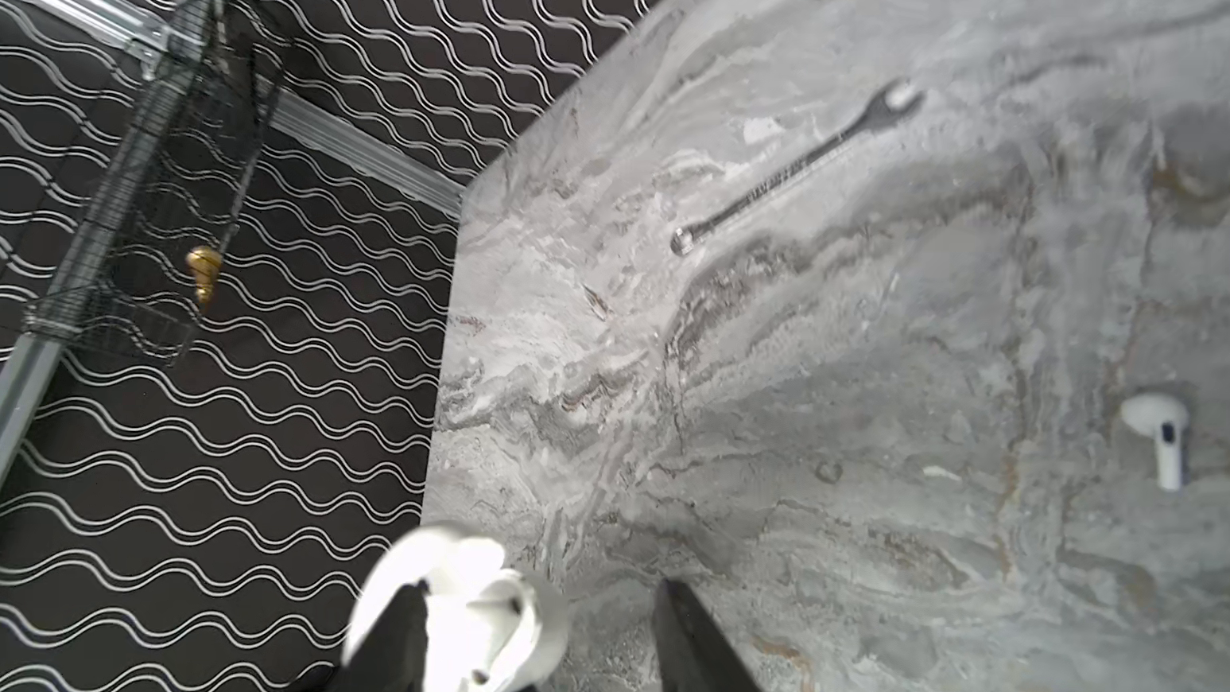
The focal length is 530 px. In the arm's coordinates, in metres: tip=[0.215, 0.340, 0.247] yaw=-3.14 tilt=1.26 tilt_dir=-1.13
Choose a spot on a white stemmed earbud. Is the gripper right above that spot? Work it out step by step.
White stemmed earbud: at (1153, 413)
Spot straight below the gripper: (993, 644)
Error right in the image ≈ 0.079 m
Error up in the image ≈ 0.068 m
Image right, in the arm's axes = (cos(yaw), sin(yaw)) = (cos(-3.14), sin(-3.14)) = (-1.000, -0.002)
Image up, in the arm's axes = (-sin(yaw), cos(yaw)) = (0.002, -1.000)
Move = error right × image right + error up × image up = 0.079 × (-1.000, -0.002) + 0.068 × (0.002, -1.000) = (-0.079, -0.068) m
Target = tip + move = (0.215, 0.340) + (-0.079, -0.068) = (0.136, 0.272) m
Length of the move = √((-0.079)² + (-0.068)²) = 0.104 m
Lined up (within 0.02 m)? 0.104 ≥ 0.02, so no
